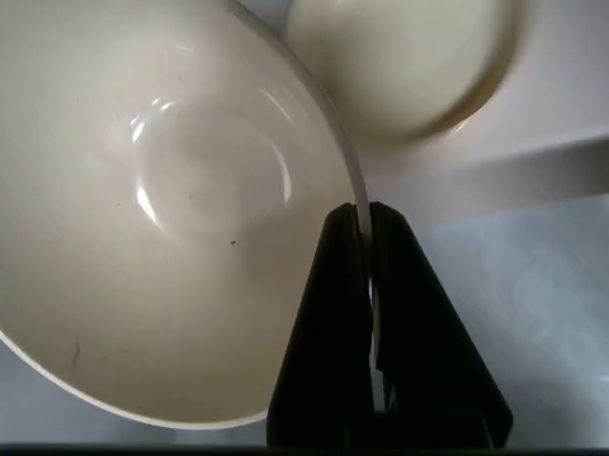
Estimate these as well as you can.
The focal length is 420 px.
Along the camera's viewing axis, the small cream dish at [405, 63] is 26.0 cm out.
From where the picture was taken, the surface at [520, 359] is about 56.3 cm away.
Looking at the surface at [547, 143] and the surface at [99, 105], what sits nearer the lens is the surface at [99, 105].
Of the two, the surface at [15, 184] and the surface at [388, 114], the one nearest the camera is the surface at [15, 184].
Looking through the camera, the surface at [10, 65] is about 14.5 cm away.
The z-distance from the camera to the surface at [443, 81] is 24.8 cm.
